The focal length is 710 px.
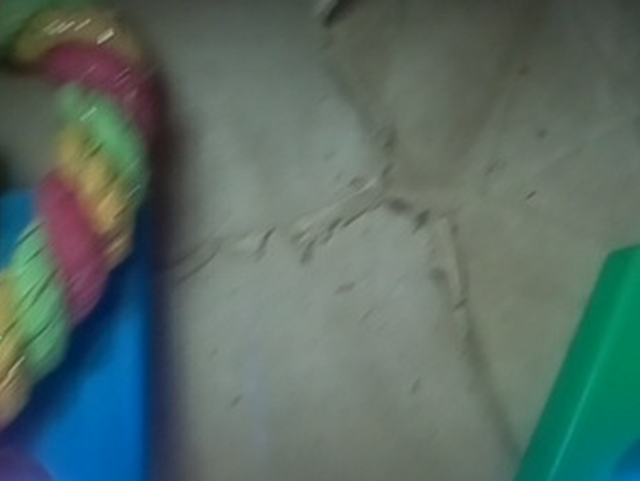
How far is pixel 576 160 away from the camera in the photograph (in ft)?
0.573

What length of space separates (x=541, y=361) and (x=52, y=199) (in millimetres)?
113

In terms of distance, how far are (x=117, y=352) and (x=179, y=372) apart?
0.020 metres

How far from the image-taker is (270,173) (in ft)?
0.560

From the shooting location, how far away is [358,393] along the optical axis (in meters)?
0.161

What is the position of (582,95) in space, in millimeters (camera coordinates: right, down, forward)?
(66, -36, 177)

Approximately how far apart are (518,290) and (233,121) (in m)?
0.079

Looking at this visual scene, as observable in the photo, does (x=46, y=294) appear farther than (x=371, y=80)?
No

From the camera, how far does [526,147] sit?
0.572 ft

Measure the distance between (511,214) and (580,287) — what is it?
24 millimetres

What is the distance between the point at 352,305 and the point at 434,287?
0.020 meters

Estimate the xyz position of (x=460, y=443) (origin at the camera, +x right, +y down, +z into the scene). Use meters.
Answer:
(0.032, 0.046, 0.160)

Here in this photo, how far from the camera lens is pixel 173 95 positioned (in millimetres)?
173

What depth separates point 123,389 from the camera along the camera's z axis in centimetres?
14.2

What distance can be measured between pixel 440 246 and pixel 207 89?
0.223 ft

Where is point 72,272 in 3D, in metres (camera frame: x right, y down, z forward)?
(-0.045, 0.006, 0.128)

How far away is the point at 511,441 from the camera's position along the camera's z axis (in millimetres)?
161

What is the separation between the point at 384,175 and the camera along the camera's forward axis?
6.74 inches

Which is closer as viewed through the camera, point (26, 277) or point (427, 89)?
point (26, 277)

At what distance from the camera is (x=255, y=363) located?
0.161 metres

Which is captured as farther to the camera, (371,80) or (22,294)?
(371,80)
